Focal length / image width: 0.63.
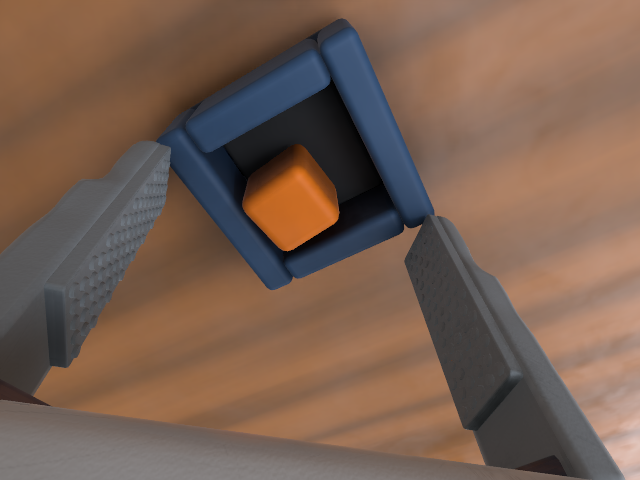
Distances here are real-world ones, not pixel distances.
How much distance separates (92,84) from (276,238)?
0.285 ft

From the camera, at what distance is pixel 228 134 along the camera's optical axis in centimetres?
12.8

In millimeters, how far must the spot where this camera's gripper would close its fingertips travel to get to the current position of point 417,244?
45

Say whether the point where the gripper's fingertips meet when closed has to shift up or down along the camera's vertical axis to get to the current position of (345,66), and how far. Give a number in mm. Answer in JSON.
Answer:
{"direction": "up", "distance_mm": 38}

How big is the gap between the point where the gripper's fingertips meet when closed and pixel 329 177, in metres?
0.021

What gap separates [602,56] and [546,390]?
0.128m

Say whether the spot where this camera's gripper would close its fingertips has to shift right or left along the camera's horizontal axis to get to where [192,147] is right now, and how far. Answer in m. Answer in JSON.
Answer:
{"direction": "left", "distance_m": 0.033}

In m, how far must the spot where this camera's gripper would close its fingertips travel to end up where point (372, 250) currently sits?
0.058

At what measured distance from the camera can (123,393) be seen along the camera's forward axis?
0.242 meters

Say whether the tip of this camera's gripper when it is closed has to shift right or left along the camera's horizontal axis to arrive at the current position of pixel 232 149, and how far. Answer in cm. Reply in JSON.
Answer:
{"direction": "left", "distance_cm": 2.5}

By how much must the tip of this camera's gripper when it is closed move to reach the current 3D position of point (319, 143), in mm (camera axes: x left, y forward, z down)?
(-7, 5, -23)

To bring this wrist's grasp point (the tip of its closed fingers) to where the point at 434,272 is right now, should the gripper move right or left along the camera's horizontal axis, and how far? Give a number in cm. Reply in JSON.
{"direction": "right", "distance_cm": 4.4}

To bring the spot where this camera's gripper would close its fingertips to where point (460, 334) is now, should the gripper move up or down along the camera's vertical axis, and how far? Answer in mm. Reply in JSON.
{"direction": "down", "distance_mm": 37}

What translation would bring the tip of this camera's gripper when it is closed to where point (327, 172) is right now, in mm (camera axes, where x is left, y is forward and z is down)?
(-10, 11, -14)

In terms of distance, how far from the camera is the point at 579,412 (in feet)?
0.272

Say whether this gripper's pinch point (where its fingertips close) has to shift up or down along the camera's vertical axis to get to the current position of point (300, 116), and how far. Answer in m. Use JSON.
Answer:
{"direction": "up", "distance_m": 0.032}

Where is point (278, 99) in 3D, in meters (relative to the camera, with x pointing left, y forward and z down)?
(0.012, 0.123, -0.042)

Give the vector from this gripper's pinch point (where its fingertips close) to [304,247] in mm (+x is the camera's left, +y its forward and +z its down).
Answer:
(-2, 10, 15)

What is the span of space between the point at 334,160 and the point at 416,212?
0.036 m

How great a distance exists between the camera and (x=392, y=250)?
192 millimetres
